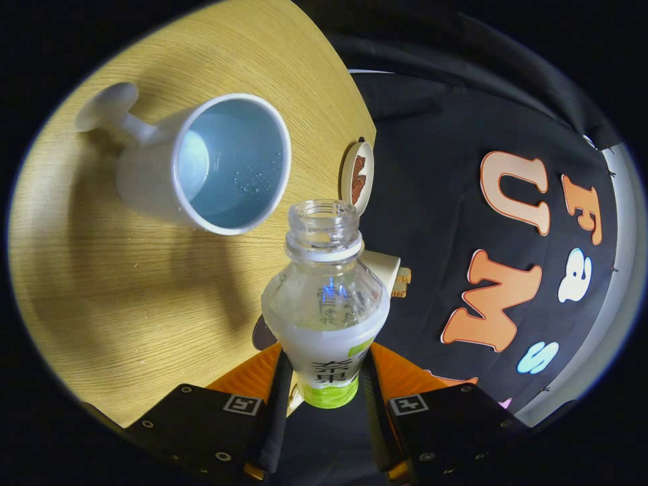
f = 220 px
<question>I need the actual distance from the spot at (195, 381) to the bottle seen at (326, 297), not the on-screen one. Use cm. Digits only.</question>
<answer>31.2</answer>
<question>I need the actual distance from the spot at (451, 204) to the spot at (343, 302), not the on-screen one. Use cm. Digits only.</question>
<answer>68.7</answer>
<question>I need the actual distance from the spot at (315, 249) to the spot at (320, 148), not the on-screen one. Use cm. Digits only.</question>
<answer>33.3</answer>
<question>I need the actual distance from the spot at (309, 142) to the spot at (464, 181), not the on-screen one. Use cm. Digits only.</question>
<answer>56.3</answer>
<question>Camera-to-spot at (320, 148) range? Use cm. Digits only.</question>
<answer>35.4</answer>
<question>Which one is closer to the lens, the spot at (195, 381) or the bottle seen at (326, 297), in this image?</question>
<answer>bottle seen at (326, 297)</answer>
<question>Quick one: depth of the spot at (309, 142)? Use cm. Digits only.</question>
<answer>32.1</answer>
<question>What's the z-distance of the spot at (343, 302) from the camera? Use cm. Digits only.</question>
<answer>8.7</answer>
